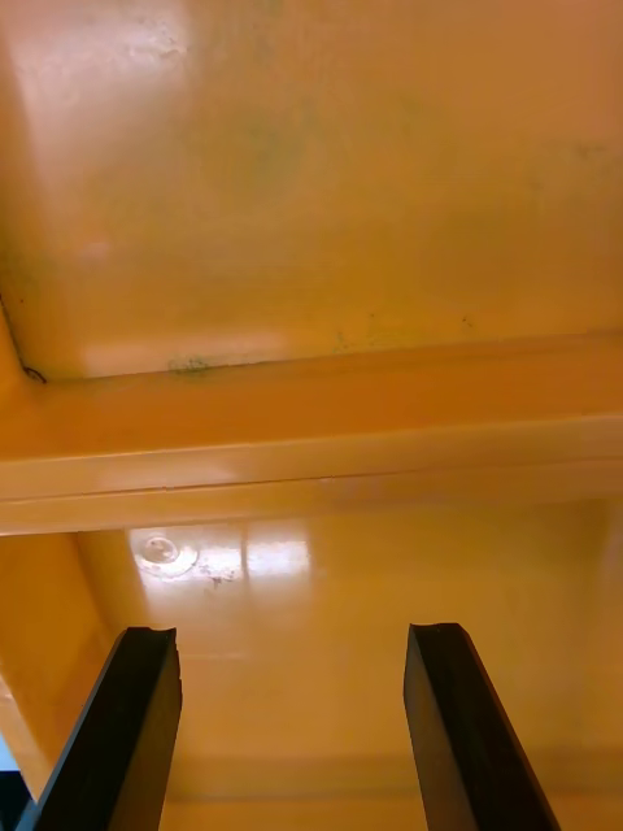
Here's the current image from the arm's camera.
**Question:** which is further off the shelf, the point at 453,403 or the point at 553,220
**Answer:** the point at 453,403

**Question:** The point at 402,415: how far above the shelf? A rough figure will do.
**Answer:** around 5 centimeters

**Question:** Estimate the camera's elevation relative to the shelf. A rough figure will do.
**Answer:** around 21 centimeters

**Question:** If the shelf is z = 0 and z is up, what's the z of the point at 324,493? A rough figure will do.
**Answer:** around 6 centimeters

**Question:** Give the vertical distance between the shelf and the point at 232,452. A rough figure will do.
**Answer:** around 7 centimeters

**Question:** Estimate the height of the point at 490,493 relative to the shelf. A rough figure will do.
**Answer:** around 6 centimeters

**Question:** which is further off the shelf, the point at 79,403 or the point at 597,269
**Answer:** the point at 79,403

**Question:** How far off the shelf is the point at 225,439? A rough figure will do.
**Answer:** around 6 centimeters

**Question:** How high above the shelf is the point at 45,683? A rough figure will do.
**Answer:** around 5 centimeters

